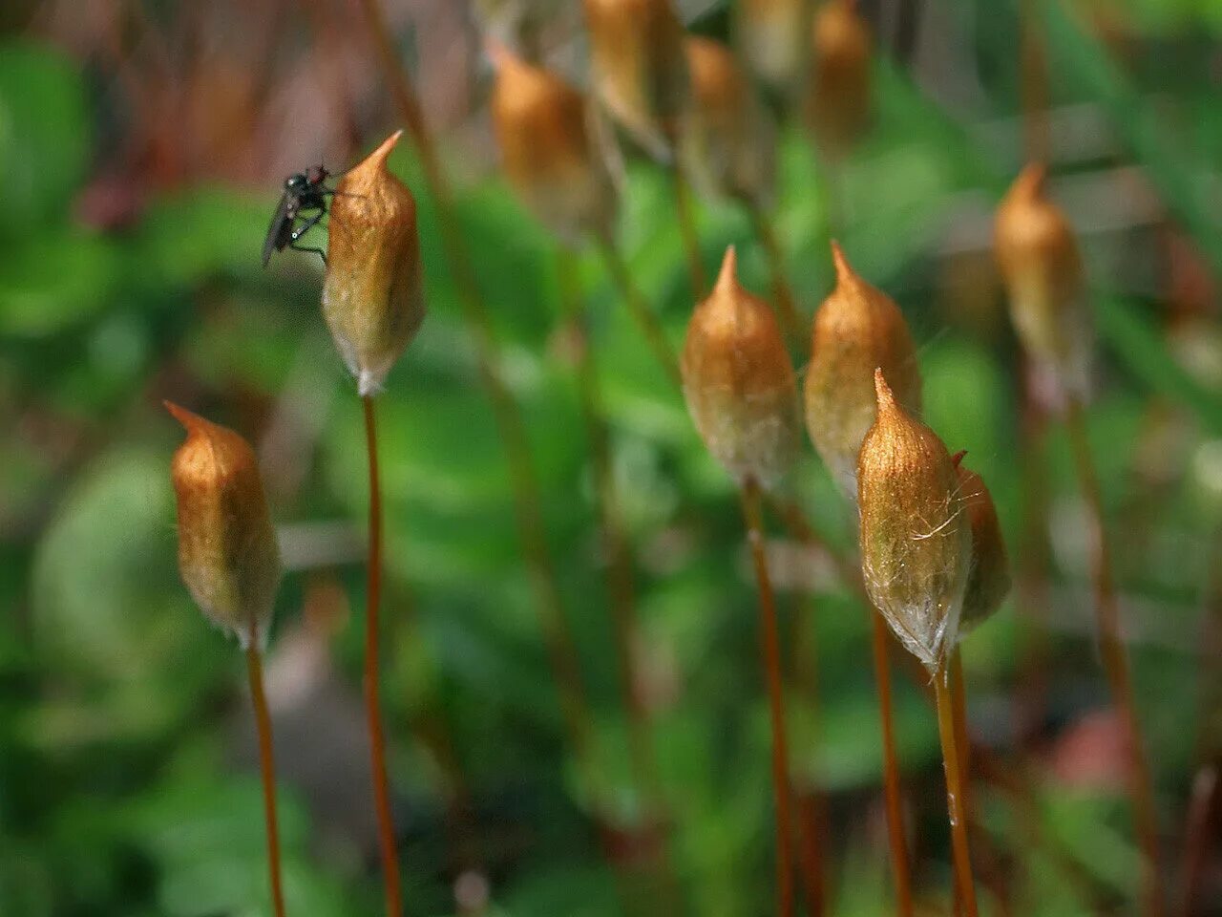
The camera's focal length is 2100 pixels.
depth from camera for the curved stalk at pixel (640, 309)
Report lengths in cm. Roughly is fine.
About 7 centimeters.

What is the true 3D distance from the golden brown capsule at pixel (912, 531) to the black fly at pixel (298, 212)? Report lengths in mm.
Roughly 21 millimeters.

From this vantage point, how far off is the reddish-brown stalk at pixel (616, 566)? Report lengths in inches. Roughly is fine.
Roughly 3 inches from the viewpoint.

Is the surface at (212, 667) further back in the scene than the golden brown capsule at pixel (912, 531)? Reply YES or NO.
YES

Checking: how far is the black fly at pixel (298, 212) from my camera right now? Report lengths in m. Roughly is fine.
0.06 meters.

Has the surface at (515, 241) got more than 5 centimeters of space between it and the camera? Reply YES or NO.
YES

